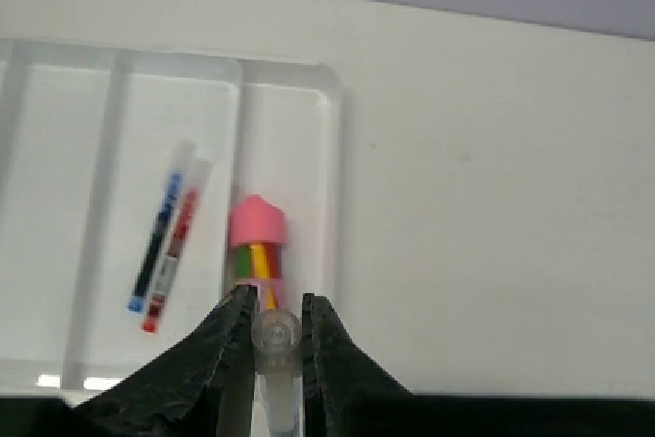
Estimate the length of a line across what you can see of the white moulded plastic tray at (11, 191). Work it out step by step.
Physical span ≈ 26.8 cm
Edges: (71, 387), (98, 47)
Span in the image = √((98 − 71)² + (387 − 47)²) = 341 px
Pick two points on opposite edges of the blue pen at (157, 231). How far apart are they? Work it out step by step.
Physical span ≈ 14.3 cm
Edges: (131, 311), (188, 142)
Span in the image = √((188 − 131)² + (311 − 142)²) = 178 px
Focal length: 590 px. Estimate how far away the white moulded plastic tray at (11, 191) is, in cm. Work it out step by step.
Depth = focal length × physical span / span in the image = 590 × 26.8 / 341 = 46.4 cm
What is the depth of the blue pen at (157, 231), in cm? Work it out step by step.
Depth = focal length × physical span / span in the image = 590 × 14.3 / 178 = 47.4 cm
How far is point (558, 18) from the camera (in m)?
0.546
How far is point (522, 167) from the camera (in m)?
0.512
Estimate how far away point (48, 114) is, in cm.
47.7
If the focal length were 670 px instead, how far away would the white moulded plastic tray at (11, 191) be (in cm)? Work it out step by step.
Depth = focal length × physical span / span in the image = 670 × 26.8 / 341 = 52.7 cm
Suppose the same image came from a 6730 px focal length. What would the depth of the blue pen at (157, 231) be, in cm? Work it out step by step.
Depth = focal length × physical span / span in the image = 6730 × 14.3 / 178 = 540.7 cm
